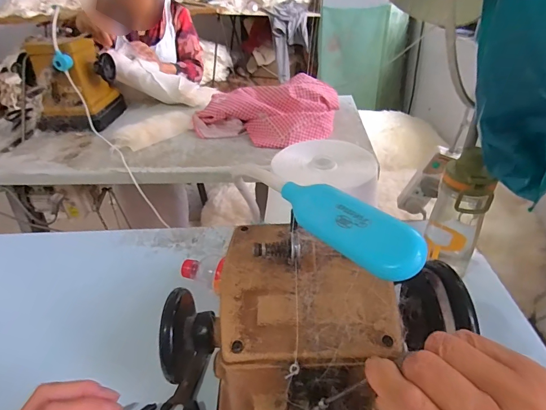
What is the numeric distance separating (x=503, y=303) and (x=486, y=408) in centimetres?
46.1

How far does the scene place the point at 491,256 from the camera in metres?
1.026

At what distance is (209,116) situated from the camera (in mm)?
1027

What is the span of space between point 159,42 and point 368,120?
1064 mm

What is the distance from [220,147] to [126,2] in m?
0.797

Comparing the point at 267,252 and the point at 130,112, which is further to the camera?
the point at 130,112

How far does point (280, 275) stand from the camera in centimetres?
28.2

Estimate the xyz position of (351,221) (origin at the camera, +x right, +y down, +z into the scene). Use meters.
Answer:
(0.038, 0.008, 0.173)

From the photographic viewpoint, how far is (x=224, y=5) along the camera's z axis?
2.235 metres

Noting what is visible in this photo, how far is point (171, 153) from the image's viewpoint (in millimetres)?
945

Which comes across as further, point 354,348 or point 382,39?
point 382,39

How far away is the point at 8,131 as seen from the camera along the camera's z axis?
43.54 inches

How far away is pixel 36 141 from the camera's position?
3.389 ft

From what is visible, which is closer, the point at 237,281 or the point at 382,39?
the point at 237,281

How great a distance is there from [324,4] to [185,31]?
3.629 ft

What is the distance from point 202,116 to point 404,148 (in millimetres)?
1038

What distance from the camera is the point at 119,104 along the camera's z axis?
1.213m

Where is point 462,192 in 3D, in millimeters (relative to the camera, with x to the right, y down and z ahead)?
(254, -17, 470)

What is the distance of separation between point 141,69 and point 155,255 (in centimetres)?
77.3

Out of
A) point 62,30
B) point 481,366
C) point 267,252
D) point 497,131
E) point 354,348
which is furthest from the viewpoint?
point 62,30

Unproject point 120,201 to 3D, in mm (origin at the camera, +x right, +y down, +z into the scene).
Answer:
(-505, -10, 1163)

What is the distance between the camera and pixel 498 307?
0.537 m

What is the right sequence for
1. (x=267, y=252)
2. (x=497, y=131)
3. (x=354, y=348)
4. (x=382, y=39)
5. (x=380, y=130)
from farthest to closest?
1. (x=382, y=39)
2. (x=380, y=130)
3. (x=497, y=131)
4. (x=267, y=252)
5. (x=354, y=348)
